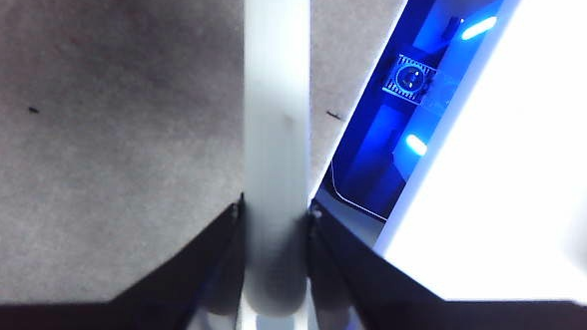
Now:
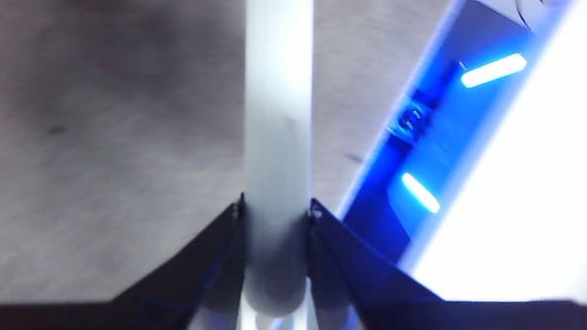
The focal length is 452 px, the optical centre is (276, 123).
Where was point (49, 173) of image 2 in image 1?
[36, 153]
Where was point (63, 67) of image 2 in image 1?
[38, 46]
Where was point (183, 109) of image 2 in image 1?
[161, 79]
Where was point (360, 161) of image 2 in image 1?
[343, 119]
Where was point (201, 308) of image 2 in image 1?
on the gripper
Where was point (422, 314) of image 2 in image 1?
on the gripper
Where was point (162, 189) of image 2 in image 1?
[148, 161]
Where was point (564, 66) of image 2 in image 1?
[546, 6]
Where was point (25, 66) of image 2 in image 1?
[1, 47]
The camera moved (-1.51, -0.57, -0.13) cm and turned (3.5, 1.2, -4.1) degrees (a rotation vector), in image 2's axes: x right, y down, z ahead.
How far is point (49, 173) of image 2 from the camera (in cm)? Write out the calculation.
Match in image 1: (36, 153)
Lens distortion: small
Without the rotation = (36, 153) rotated by (-3.5, -1.2, 4.1) degrees = (20, 163)
Parallax in x = 20 - 49 = -29 px
Pixels from centre = 20 - 276 = -256 px
Depth = (focal length * move right - pixels from centre * move ahead) / parallax = (452 * (-1.51) - (-256) * (-0.13)) / (-29) = (-682.52 - 33.28) / (-29) = -715.8 / (-29) = 24.7 cm
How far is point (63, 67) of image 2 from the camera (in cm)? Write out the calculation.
Match in image 1: (38, 46)
Lens distortion: small
Without the rotation = (38, 46) rotated by (-3.5, -1.2, 4.1) degrees = (33, 56)
Parallax in x = 33 - 63 = -30 px
Pixels from centre = 33 - 276 = -243 px
Depth = (focal length * move right - pixels from centre * move ahead) / parallax = (452 * (-1.51) - (-243) * (-0.13)) / (-30) = (-682.52 - 31.59) / (-30) = -714.11 / (-30) = 23.8 cm
